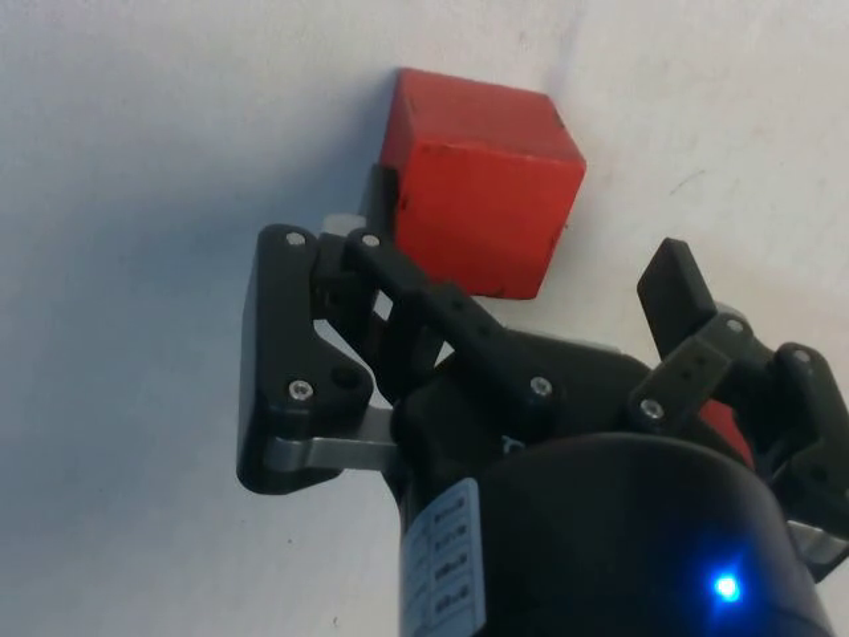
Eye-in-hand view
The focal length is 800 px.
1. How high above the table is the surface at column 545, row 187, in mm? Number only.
60
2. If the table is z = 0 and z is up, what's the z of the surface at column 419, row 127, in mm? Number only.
53
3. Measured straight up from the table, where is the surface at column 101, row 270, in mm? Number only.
0
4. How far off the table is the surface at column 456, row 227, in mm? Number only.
59
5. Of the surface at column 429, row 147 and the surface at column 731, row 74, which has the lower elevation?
surface at column 731, row 74
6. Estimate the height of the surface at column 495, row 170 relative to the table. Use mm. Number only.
59
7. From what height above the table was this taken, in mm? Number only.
253
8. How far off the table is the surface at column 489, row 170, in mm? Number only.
59
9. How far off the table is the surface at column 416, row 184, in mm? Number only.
59
